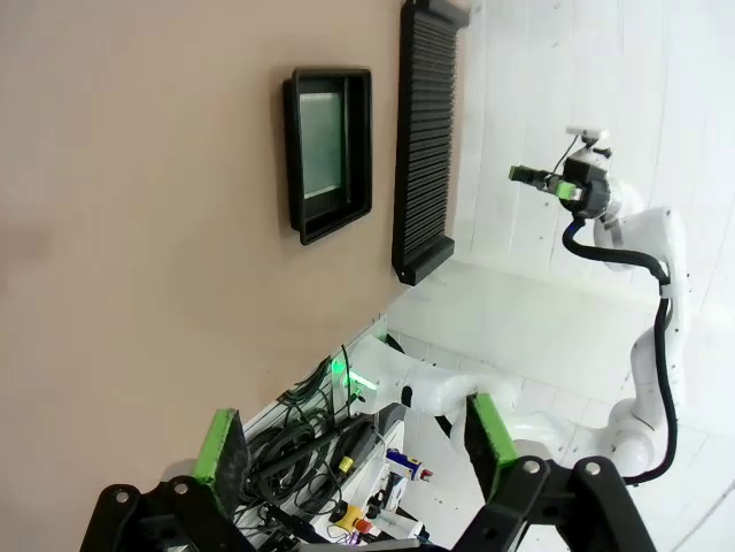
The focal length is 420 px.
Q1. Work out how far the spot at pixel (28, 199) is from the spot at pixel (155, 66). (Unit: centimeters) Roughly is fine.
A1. about 14cm

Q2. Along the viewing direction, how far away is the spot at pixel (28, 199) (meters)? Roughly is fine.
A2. about 0.21m

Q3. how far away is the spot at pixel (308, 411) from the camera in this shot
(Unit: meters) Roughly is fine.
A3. about 0.86m

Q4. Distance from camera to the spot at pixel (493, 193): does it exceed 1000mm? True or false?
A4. true

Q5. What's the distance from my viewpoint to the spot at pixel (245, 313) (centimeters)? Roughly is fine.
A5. about 43cm

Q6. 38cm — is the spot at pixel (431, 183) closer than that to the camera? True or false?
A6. false

